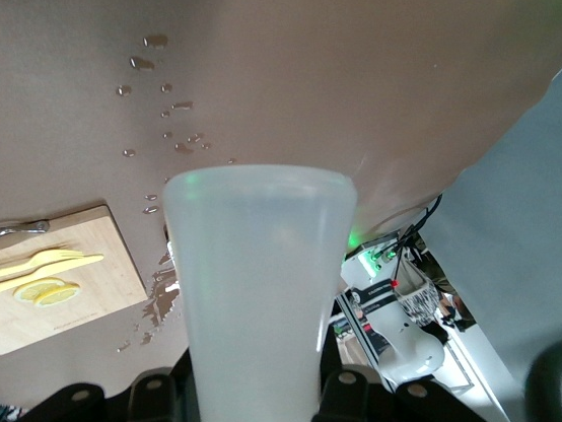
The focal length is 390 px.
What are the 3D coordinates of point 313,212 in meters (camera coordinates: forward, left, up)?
(0.119, -0.010, 0.000)

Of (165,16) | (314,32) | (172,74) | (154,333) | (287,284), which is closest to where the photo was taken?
(287,284)

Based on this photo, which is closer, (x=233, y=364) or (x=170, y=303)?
(x=233, y=364)

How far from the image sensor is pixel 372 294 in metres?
1.19

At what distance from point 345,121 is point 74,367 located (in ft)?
2.94

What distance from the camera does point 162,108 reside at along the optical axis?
366 millimetres

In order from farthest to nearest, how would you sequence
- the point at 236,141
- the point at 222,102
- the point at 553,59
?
the point at 553,59 → the point at 236,141 → the point at 222,102

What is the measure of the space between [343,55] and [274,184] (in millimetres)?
343

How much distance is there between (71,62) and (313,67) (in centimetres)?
22.7

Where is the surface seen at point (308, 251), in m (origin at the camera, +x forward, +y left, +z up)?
(0.120, -0.009, -0.012)

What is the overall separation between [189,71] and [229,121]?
0.292 ft

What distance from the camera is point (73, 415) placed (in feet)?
0.34

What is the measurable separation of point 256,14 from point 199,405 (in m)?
0.30

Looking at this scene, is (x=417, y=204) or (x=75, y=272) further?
(x=417, y=204)

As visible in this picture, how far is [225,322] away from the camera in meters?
0.12

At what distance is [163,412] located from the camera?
102 millimetres

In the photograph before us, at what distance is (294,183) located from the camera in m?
0.12

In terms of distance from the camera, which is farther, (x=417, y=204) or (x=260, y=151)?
(x=417, y=204)

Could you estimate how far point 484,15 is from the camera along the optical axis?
457mm

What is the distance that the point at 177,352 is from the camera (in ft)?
4.44

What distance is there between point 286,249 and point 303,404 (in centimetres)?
5.1

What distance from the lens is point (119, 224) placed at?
1.661 feet

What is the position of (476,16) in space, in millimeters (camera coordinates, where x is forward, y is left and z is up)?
(452, -233, 232)
